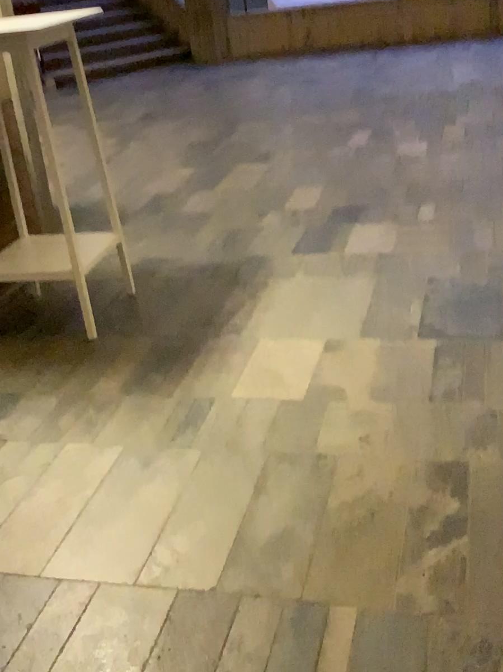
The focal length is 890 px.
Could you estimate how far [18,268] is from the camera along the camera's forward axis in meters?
3.72

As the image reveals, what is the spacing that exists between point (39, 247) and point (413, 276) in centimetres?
160

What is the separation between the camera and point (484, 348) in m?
3.06

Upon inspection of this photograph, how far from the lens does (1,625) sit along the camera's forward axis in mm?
2049

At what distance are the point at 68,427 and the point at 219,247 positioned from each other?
5.16ft

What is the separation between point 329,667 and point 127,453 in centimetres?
105

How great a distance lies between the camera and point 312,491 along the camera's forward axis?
243 cm

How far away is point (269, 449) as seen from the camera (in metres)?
2.63

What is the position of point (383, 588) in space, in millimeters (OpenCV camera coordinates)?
(297, 566, 2047)

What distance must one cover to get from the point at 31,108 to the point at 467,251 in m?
1.93

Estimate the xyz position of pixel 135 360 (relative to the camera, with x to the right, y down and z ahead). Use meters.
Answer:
(-0.42, 0.09, 3.27)

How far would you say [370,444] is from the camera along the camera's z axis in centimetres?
258

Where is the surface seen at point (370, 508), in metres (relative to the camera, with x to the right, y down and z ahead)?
(0.31, 0.44, 2.32)

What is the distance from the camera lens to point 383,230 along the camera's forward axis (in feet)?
13.6

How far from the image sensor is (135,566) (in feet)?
7.26

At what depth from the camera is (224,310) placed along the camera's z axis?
3595 mm

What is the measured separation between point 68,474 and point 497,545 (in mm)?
1219
